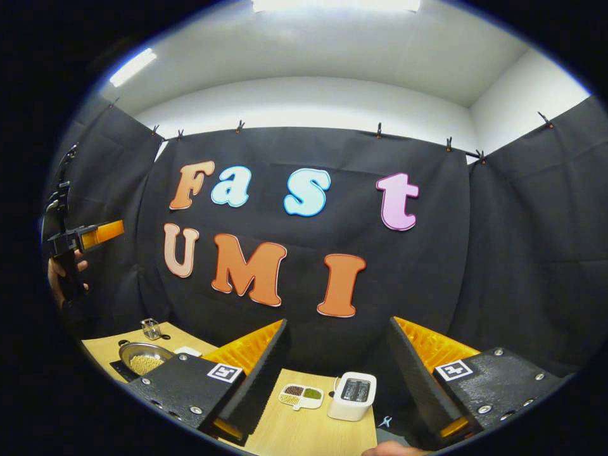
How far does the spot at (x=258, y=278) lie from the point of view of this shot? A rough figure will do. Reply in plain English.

The spot at (x=258, y=278) lies at roughly 0.78 meters from the camera.

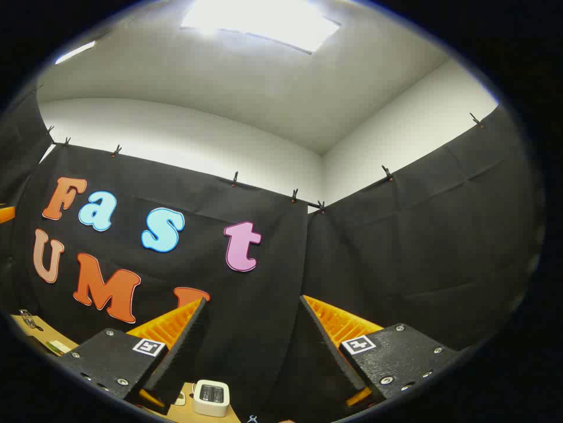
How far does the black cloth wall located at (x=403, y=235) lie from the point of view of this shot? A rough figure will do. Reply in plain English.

The black cloth wall located at (x=403, y=235) lies at roughly 0.68 meters from the camera.

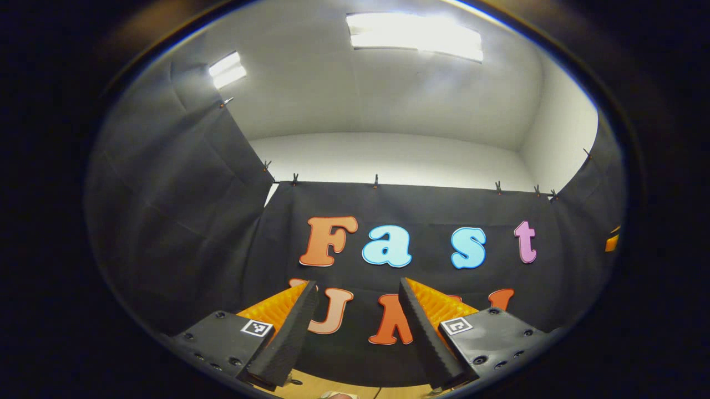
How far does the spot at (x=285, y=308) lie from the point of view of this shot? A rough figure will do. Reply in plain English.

The spot at (x=285, y=308) lies at roughly 0.09 meters from the camera.

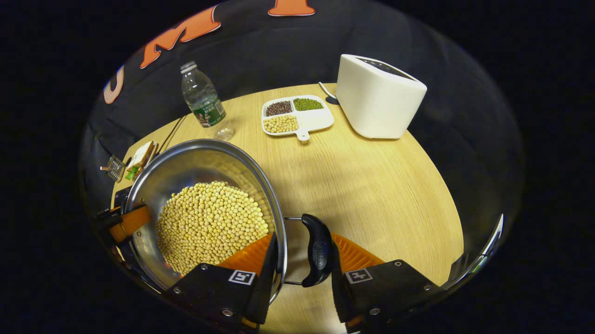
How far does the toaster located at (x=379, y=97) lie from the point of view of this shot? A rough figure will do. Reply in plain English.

The toaster located at (x=379, y=97) lies at roughly 0.19 meters from the camera.

